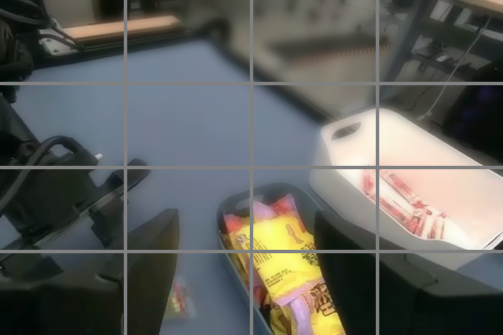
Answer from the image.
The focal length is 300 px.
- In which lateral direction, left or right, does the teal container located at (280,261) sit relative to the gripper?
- right
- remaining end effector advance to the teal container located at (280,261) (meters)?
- 0.120 meters
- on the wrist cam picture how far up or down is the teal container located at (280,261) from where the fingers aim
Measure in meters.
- 0.110 meters down
